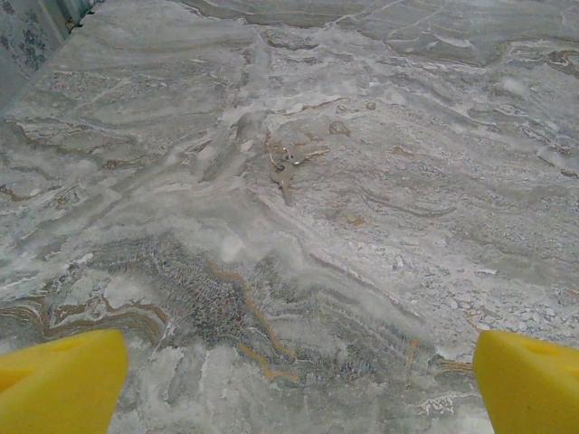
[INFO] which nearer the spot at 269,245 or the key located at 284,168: spot at 269,245
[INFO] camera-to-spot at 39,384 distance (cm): 6.5
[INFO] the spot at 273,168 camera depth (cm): 21.2
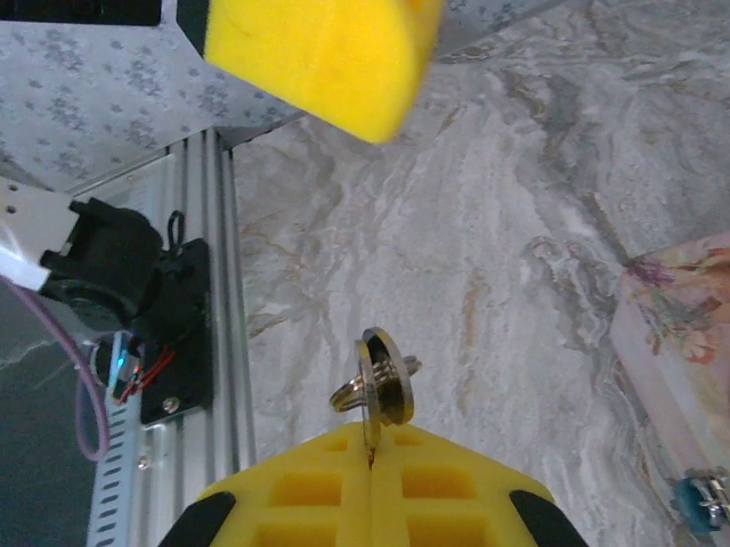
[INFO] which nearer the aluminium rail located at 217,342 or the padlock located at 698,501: padlock
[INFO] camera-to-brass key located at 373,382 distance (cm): 7.5
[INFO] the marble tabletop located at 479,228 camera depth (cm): 40.1
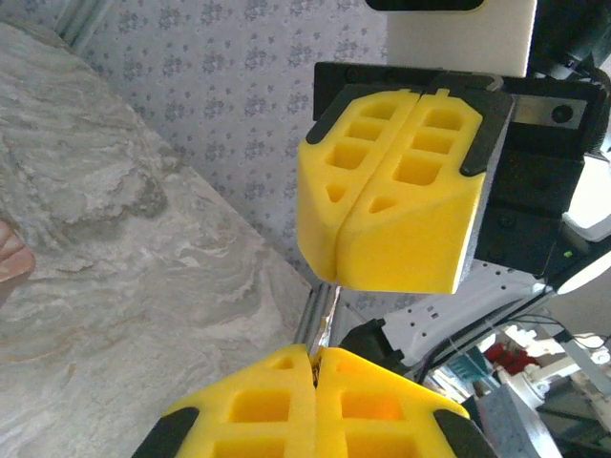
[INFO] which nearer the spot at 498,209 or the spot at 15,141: spot at 498,209
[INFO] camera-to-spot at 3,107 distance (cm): 47.0
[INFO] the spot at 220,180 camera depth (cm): 80.5
